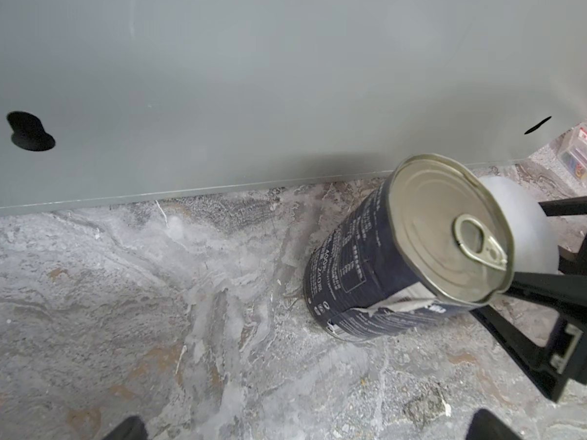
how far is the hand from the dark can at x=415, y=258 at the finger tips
3.2 inches

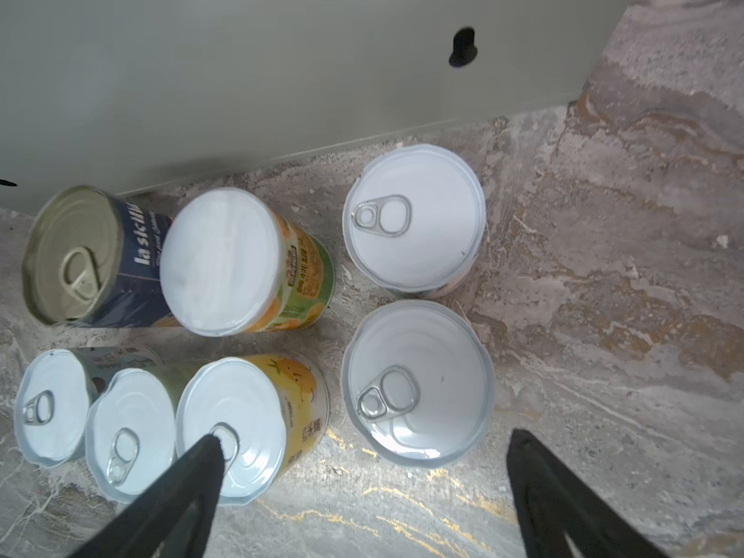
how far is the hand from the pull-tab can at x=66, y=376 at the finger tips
9.5 inches

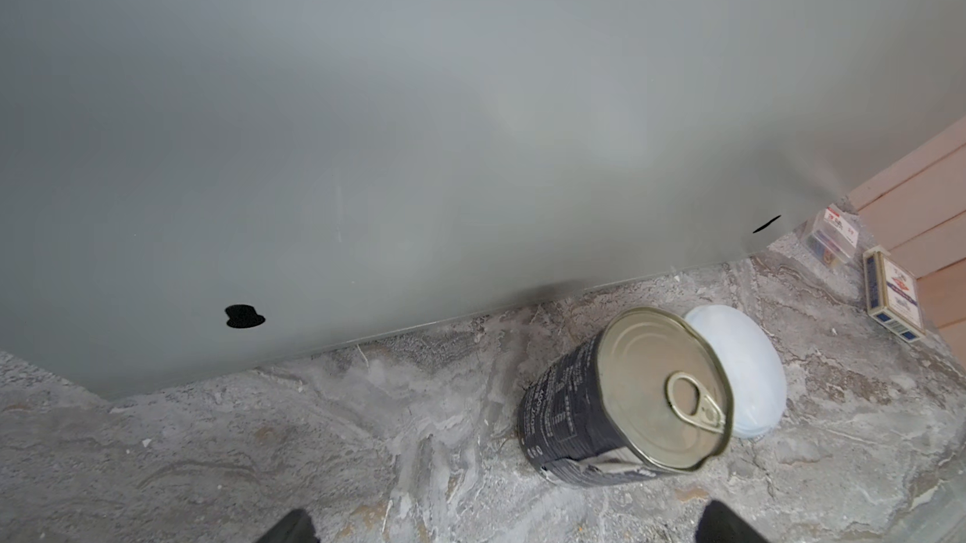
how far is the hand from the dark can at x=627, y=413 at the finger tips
3.7 inches

